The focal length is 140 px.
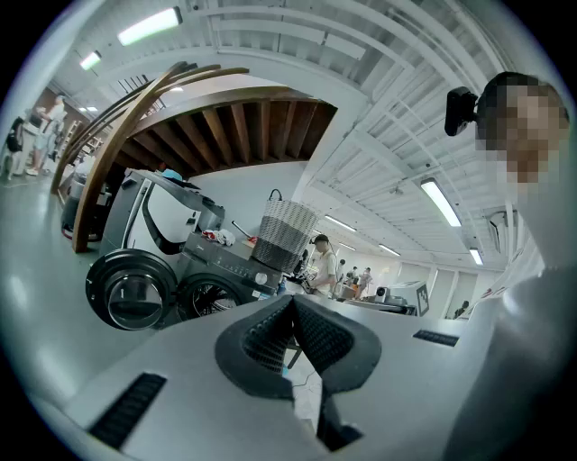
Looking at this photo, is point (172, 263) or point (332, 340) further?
point (172, 263)

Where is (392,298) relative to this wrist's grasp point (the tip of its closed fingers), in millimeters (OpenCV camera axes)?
(174, 72, 83)

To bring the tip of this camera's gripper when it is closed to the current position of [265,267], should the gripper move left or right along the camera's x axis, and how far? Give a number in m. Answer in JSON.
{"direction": "left", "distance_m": 0.144}

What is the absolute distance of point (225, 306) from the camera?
1.039 metres

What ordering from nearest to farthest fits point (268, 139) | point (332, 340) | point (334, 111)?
point (332, 340), point (334, 111), point (268, 139)

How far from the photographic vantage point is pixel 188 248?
67.1 centimetres

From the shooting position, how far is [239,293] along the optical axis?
0.684 metres

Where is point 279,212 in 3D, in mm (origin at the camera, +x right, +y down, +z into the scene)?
(-61, -94, 811)

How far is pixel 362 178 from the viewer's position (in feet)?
7.334

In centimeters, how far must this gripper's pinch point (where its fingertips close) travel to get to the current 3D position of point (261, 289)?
68.4

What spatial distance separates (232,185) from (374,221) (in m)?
3.403

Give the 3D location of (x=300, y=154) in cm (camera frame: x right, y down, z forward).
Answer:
(18.7, -131.8, 224.0)

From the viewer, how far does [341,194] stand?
3.105 metres

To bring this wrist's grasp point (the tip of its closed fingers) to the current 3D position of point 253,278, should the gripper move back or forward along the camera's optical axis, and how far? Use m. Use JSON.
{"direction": "forward", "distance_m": 0.598}

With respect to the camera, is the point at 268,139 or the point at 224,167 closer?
the point at 268,139

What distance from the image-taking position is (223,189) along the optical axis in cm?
201.6

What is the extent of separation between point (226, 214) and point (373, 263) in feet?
16.220

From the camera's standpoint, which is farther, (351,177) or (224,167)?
(351,177)

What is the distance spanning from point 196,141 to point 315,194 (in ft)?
9.011

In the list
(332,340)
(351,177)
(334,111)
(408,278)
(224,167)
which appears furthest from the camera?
(408,278)

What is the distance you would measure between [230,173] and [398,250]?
5584mm

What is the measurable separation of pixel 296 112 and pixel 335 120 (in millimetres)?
468

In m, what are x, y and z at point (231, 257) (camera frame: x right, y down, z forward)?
(-0.319, 0.156, 0.698)

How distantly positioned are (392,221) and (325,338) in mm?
4015

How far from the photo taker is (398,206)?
2.394 meters

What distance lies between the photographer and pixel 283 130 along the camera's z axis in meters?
1.452

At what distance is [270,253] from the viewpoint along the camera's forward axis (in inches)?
31.71
